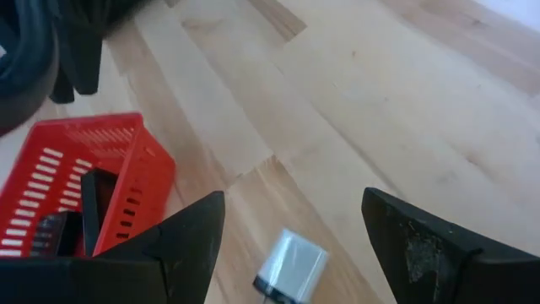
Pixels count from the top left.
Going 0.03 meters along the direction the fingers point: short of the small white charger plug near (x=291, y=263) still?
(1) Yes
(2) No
2

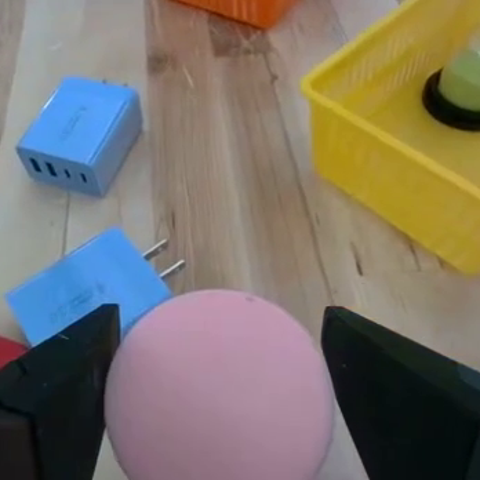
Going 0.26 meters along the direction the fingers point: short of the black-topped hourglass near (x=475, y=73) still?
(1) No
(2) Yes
1

